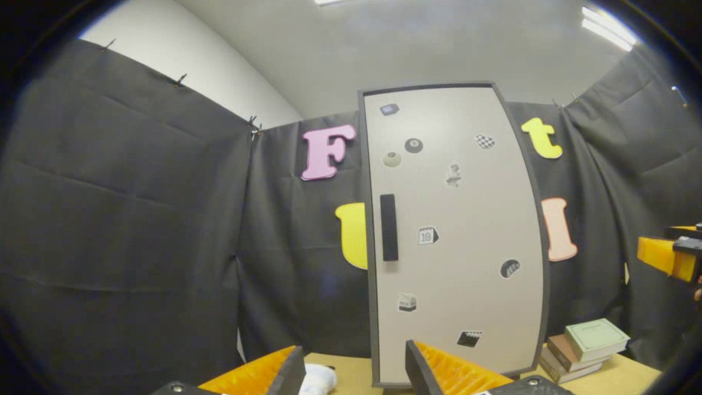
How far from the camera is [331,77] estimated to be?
2.650 meters

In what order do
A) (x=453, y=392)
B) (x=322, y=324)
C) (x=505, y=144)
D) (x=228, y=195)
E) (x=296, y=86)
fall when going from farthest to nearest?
(x=296, y=86) → (x=228, y=195) → (x=322, y=324) → (x=505, y=144) → (x=453, y=392)

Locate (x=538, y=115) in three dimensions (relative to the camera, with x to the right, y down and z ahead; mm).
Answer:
(1131, -616, 1086)

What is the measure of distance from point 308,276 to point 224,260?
0.427m

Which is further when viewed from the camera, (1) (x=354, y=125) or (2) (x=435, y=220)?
(1) (x=354, y=125)

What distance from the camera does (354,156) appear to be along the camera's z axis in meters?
1.265

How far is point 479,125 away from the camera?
0.509 meters

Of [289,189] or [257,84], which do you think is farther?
[257,84]

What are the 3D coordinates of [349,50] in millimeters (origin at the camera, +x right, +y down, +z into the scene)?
(-24, -1819, 2201)

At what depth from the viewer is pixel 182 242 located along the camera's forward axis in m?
0.849

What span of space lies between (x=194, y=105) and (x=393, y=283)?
4.674ft

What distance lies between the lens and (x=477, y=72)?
6.873 feet

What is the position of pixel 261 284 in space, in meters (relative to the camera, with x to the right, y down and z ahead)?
(-0.427, 0.456, 1.028)

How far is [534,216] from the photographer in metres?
0.404

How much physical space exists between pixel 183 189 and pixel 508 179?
3.978ft

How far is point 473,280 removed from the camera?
0.409m

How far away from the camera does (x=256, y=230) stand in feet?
3.818

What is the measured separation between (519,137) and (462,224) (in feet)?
0.941

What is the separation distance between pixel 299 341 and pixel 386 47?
286.6 centimetres

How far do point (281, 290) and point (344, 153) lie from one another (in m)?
0.846

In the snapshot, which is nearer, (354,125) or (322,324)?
(322,324)

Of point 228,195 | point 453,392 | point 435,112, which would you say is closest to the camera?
point 453,392

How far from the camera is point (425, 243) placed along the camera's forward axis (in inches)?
18.24
